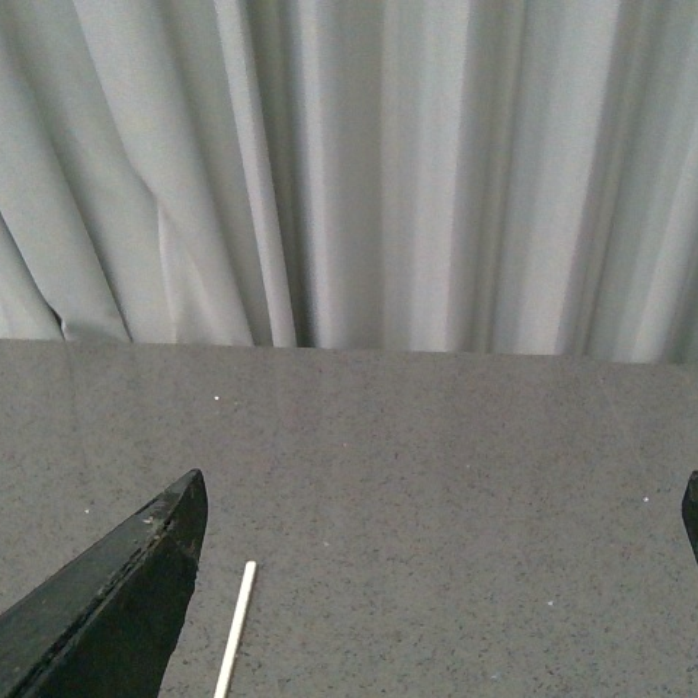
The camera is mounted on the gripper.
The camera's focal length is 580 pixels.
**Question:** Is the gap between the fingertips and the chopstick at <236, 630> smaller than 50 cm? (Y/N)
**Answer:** Y

